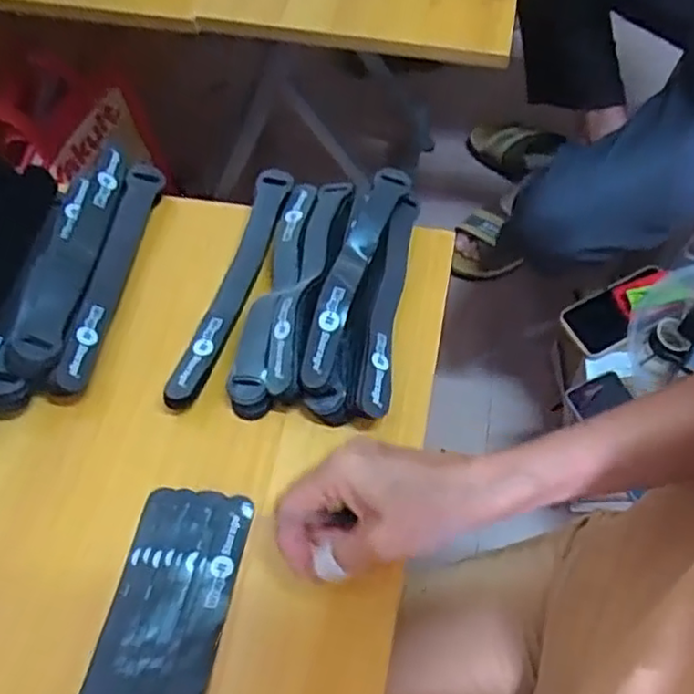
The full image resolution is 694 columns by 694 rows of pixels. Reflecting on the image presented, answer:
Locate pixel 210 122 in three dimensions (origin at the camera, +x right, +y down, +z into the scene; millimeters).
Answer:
(-248, -416, 1345)

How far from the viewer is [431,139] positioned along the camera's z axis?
4.181 feet

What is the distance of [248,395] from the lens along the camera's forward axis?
1.461 feet

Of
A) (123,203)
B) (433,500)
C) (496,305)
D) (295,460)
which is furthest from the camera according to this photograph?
(496,305)

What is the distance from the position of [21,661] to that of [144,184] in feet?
1.141

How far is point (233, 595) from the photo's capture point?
396 millimetres

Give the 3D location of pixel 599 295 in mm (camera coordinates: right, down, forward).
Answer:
(337, -67, 846)

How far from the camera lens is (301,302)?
457mm

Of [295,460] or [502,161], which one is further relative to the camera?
[502,161]

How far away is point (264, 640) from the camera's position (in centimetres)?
39.0

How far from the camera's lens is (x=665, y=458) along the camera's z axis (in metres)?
0.344

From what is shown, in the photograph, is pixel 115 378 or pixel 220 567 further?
pixel 115 378

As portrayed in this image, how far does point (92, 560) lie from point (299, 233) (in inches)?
10.23

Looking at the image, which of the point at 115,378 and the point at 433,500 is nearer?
the point at 433,500

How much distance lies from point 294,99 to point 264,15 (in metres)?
0.148

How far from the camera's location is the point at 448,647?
1.452 ft

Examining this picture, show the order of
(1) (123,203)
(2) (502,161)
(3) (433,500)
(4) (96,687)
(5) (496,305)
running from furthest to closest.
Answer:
(2) (502,161), (5) (496,305), (1) (123,203), (4) (96,687), (3) (433,500)

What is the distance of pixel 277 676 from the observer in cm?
38.3

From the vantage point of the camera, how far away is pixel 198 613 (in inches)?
15.28

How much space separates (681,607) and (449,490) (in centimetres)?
11.8

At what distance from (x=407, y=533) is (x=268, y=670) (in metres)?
0.144

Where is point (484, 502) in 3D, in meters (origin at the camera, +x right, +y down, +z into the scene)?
(0.068, 0.078, 0.313)

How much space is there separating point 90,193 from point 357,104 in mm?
802
